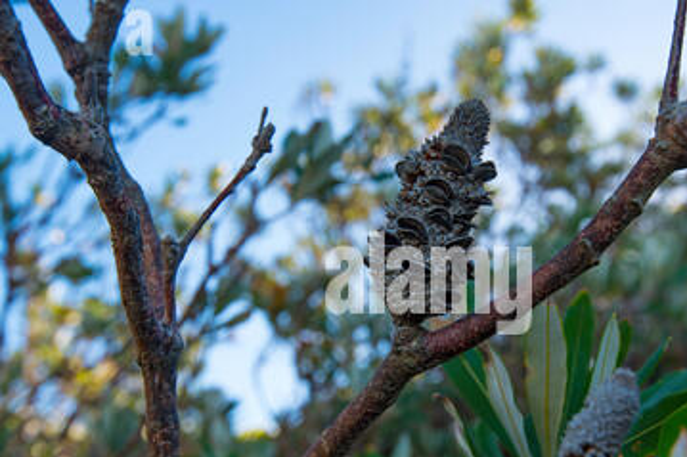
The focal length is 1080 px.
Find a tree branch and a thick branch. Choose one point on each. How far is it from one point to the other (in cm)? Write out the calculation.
Tree branch: pixel (230, 188), depth ≈ 54.3 cm
Thick branch: pixel (322, 452), depth ≈ 53.7 cm
Gap in the image plane ≈ 14.0 cm
Depth gap = 54.3 - 53.7 = 0.6 cm
Total distance = √(gap in the image plane² + depth gap²) = √(14.0² + 0.6²) = 14.0 cm
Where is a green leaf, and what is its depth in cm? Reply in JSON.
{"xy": [546, 375], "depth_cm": 56.9}
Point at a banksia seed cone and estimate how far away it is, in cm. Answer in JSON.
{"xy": [439, 199], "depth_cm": 53.6}
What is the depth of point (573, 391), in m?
0.586
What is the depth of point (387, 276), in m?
0.536
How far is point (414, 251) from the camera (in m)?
0.530
